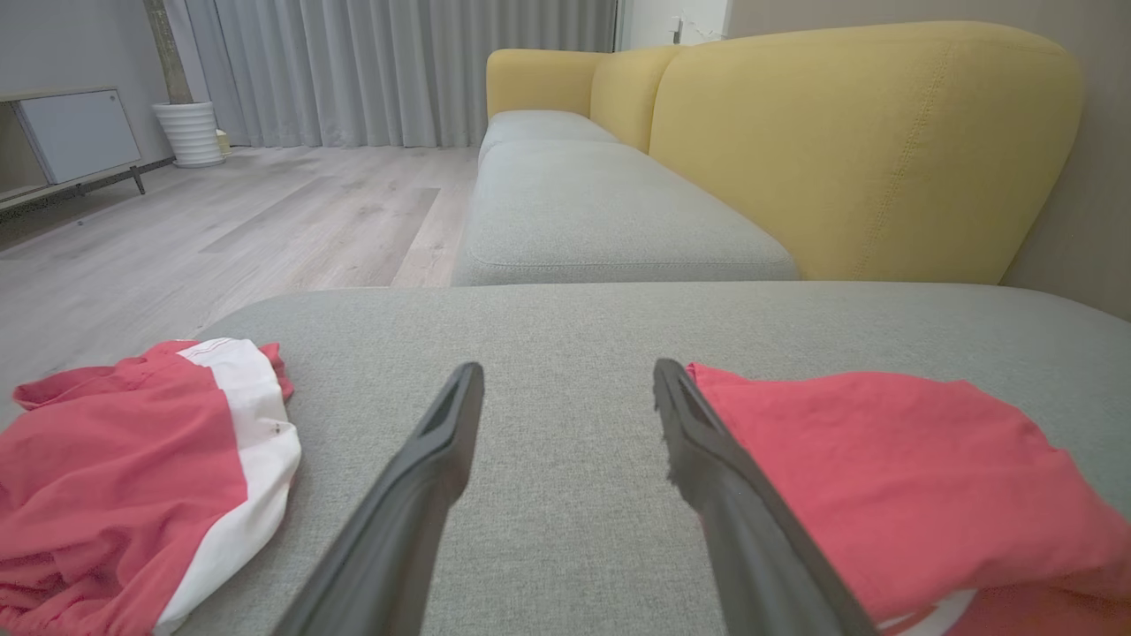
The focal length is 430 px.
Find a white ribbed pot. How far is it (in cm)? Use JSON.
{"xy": [186, 120], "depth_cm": 252.3}
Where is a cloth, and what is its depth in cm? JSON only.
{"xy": [151, 451], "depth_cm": 21.0}
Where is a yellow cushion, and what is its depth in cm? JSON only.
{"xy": [877, 135], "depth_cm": 60.0}
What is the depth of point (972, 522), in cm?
17.8
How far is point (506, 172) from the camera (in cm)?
102.0
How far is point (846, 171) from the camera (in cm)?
65.5
